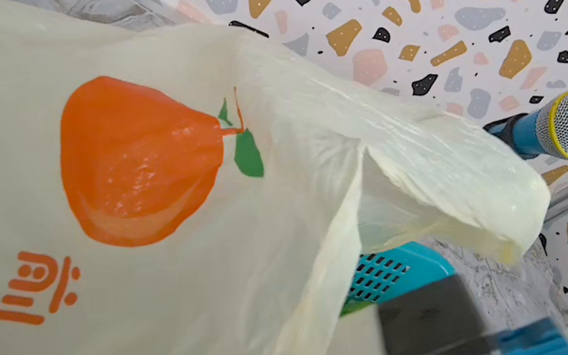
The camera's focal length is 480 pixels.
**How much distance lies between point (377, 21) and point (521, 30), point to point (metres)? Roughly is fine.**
Around 0.20 metres

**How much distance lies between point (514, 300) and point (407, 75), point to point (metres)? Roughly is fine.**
Around 0.34 metres

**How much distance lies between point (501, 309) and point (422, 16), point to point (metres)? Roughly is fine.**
Around 0.38 metres

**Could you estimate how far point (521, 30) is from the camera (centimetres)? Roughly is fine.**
Around 63 centimetres

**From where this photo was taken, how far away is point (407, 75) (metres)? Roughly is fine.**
Around 0.68 metres

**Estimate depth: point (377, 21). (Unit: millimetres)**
Around 611 millimetres

